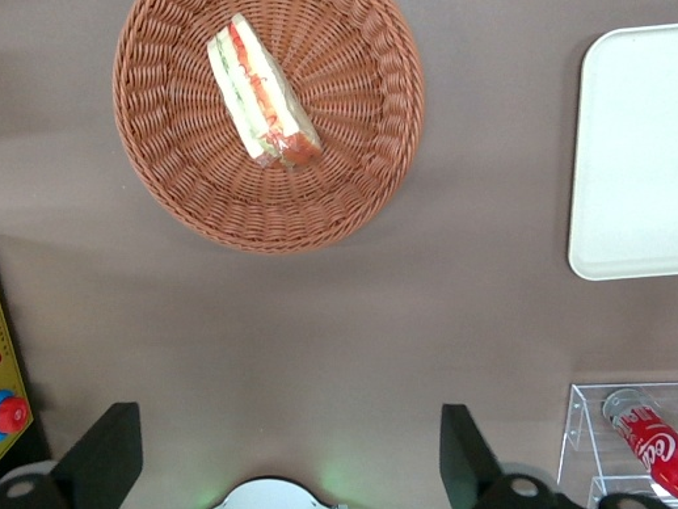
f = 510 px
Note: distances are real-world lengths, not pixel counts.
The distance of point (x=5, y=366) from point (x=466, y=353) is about 22.1 in.
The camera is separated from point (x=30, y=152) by 21.6 in.
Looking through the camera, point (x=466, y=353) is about 24.9 in away.
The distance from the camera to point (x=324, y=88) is 19.9 in.
